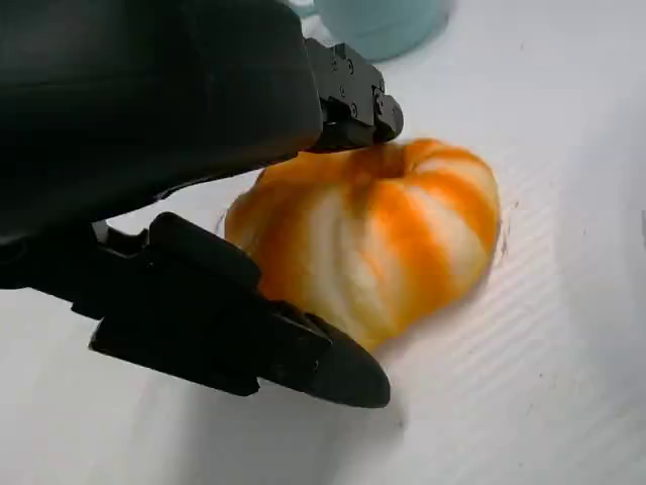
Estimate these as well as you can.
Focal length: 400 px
Input: Along the viewing direction, how far away is the orange-and-white striped bun near column 379, row 237 in m?
Output: approximately 0.130 metres
